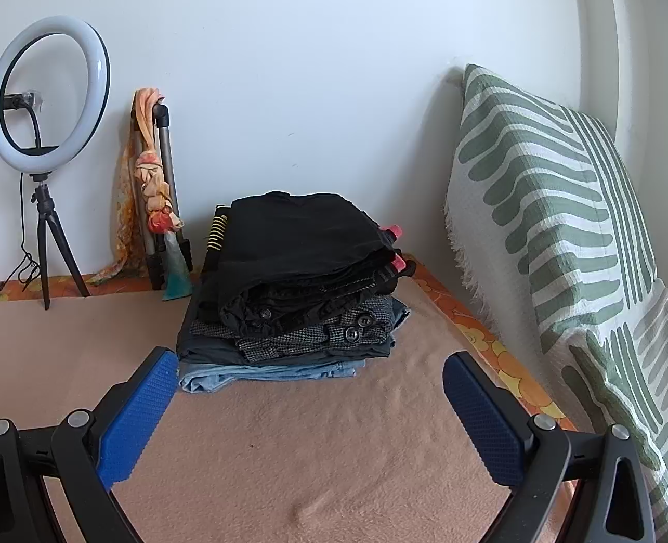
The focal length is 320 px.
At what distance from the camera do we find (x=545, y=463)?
0.172 feet

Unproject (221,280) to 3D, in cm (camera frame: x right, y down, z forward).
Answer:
(-10.4, 0.8, 28.6)

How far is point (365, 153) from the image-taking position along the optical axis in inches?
21.62

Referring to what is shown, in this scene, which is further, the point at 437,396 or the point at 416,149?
the point at 416,149

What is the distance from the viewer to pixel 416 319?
0.47m

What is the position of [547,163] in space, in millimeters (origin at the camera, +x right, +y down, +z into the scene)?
(358, -173, 424)

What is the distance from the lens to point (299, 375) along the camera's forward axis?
0.34m

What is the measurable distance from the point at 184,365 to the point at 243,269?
132 millimetres

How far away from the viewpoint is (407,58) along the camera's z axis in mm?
476

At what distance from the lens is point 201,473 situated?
0.23 meters

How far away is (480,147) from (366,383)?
42.0 centimetres

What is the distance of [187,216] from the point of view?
514 millimetres

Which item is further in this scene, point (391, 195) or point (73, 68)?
point (391, 195)

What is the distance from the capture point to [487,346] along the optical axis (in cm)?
42.1

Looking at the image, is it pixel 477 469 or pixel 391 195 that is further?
pixel 391 195

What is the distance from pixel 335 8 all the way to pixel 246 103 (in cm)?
22.9

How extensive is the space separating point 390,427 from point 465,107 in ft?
1.71

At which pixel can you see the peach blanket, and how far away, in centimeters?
(306, 452), 26.8 centimeters
